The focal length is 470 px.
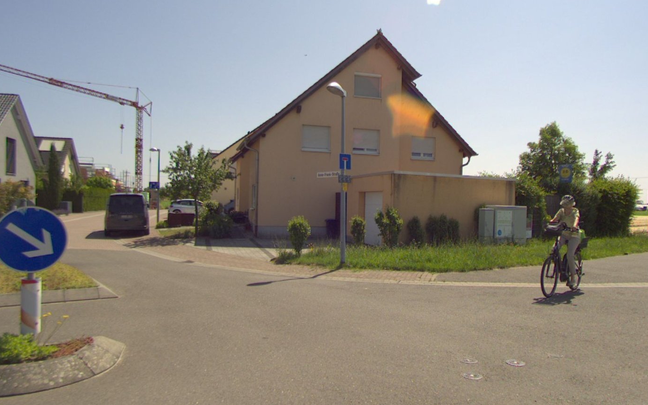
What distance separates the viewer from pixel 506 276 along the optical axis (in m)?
10.6

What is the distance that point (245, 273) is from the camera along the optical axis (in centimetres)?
1181

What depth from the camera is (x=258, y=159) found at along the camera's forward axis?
22.3 m

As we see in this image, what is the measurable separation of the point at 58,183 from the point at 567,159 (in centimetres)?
3833

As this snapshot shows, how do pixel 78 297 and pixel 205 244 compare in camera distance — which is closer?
pixel 78 297

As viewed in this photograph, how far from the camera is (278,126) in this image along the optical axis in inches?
875

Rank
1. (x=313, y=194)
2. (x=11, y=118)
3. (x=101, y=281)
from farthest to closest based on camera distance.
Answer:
1. (x=11, y=118)
2. (x=313, y=194)
3. (x=101, y=281)

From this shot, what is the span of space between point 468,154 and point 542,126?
4.29 m

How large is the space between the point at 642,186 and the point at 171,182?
25.4 m

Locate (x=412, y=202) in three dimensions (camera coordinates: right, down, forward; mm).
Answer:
(3109, -2, 16366)

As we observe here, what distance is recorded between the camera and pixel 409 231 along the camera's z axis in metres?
16.3

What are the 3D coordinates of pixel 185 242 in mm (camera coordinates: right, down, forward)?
(-5899, 1619, 19922)

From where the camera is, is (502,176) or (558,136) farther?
(558,136)

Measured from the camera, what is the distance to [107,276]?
1052 cm

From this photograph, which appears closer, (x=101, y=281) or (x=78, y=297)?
(x=78, y=297)

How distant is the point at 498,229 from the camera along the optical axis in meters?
17.1

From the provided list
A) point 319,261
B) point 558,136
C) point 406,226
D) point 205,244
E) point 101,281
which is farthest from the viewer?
point 558,136

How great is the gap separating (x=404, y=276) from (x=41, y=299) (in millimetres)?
7225

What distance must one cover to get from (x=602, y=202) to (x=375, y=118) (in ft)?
40.7

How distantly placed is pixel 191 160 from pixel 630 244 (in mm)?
18013

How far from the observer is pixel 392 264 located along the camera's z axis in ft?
39.8

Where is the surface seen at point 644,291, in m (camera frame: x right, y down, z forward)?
(6.02, 1.61, 8.71)

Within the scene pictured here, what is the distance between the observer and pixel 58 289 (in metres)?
7.69
